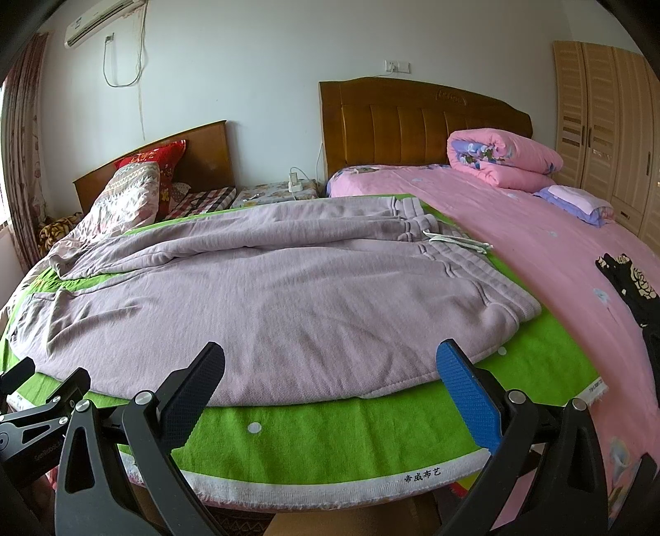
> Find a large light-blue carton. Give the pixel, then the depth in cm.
Not found.
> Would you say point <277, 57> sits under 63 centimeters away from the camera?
No.
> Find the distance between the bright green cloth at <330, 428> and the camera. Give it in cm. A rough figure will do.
17 centimeters.
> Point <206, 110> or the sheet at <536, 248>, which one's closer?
The sheet at <536, 248>.
